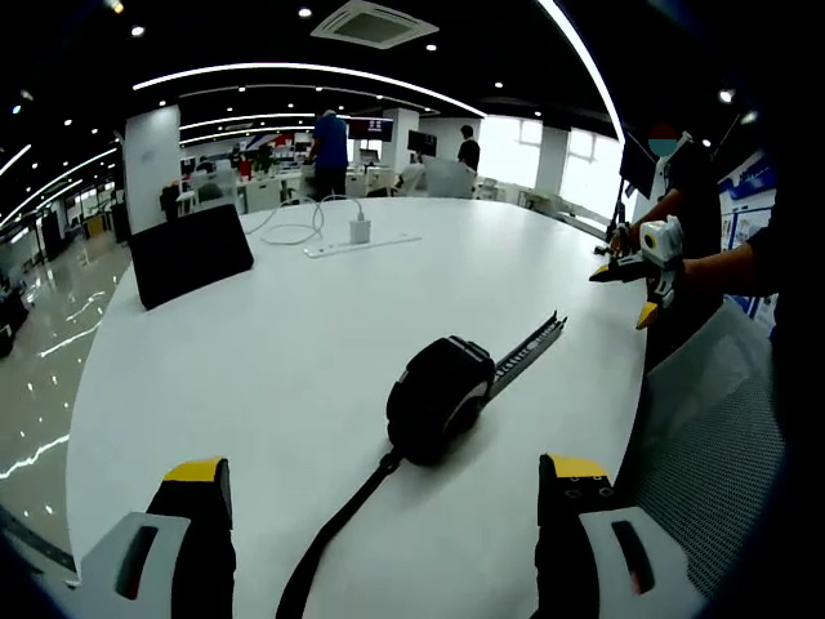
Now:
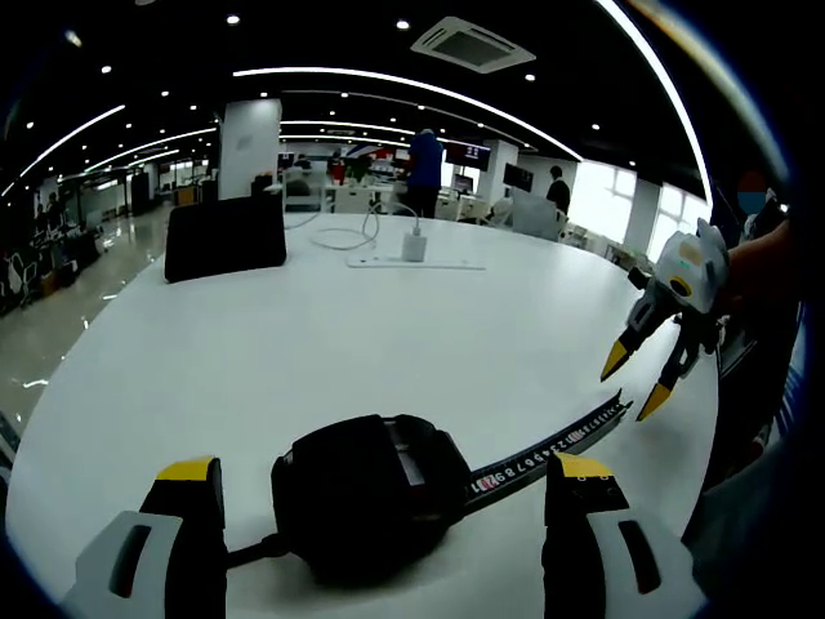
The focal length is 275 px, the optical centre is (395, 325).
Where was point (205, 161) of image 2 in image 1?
[109, 185]
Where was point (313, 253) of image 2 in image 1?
[272, 252]
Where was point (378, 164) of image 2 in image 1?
[278, 151]
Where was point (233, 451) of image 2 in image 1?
[314, 420]
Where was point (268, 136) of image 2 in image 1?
[170, 145]
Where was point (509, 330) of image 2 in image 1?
[460, 284]
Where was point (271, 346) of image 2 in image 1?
[290, 336]
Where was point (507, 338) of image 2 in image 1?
[460, 290]
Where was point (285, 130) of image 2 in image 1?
[184, 135]
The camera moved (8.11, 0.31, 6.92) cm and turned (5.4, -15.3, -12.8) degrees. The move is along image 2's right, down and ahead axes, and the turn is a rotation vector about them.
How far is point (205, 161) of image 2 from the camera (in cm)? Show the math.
In image 1: (109, 185)
Lens distortion: too large to triangulate
Depth by eye ≈ 396.3 cm
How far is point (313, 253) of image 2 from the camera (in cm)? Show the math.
In image 1: (272, 252)
Lens distortion: too large to triangulate
Depth by eye ≈ 51.1 cm
